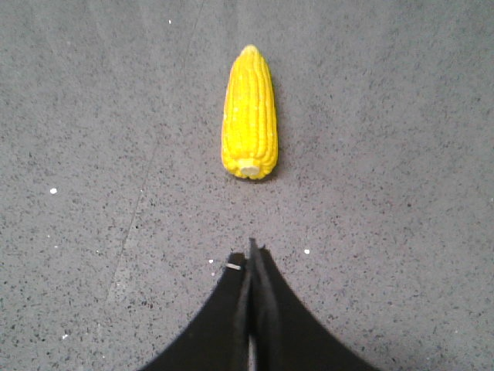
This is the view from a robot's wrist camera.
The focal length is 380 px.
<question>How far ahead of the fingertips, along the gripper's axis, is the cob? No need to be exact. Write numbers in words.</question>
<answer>twenty-two centimetres</answer>
